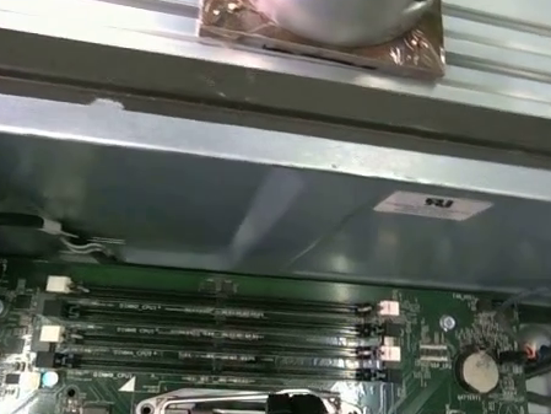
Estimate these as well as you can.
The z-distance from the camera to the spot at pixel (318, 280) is 237 millimetres.
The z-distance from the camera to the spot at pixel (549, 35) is 362 millimetres.
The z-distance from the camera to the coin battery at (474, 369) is 240 millimetres.
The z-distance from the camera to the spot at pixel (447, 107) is 100 millimetres.
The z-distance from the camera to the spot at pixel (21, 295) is 206 millimetres.
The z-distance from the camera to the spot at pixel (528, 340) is 272 millimetres.
